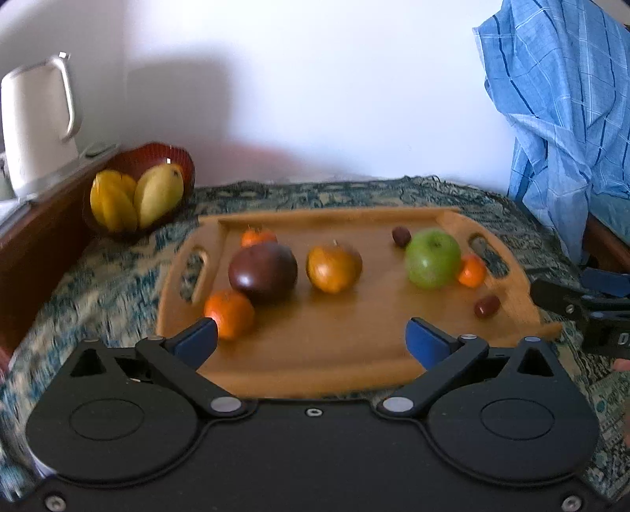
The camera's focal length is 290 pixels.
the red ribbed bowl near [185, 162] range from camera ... 0.480 metres
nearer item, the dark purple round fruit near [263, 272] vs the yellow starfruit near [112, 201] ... The dark purple round fruit
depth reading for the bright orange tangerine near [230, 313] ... 0.224 metres
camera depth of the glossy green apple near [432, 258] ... 0.259 metres
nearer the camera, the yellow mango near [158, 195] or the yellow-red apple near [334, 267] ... The yellow-red apple
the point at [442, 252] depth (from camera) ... 0.258 metres
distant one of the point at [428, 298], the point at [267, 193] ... The point at [267, 193]
